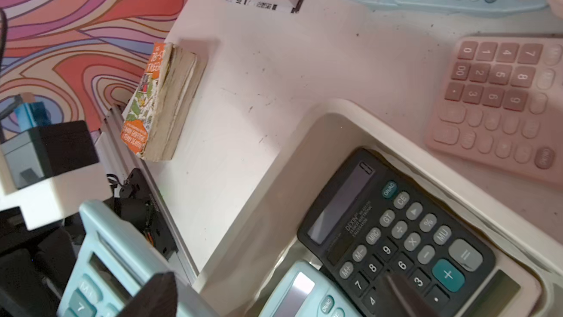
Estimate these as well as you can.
The side-to-side move that centers the gripper on the black calculator located at (374,226) is 9 centimeters right.
Centering the tool tip on the pink calculator located at (546,107) calls for a sideways translation of 23 centimeters right.
In this image, the depth of the pink calculator located at (546,107) is roughly 25 centimeters.
